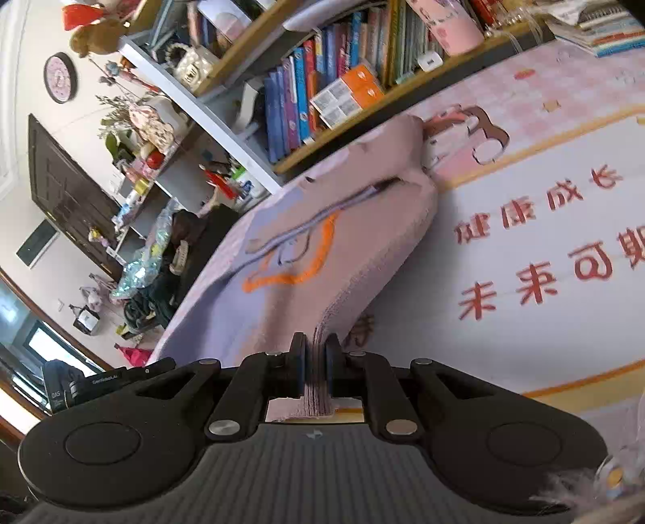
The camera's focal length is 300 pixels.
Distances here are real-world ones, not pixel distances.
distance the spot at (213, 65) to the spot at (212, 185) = 57.2 cm.
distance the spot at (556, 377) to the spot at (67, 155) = 216.1 cm.
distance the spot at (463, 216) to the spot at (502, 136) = 11.7 cm.
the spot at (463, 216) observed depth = 21.1 cm.
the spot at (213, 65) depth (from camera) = 55.0 cm.
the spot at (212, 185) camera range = 107.9 cm.
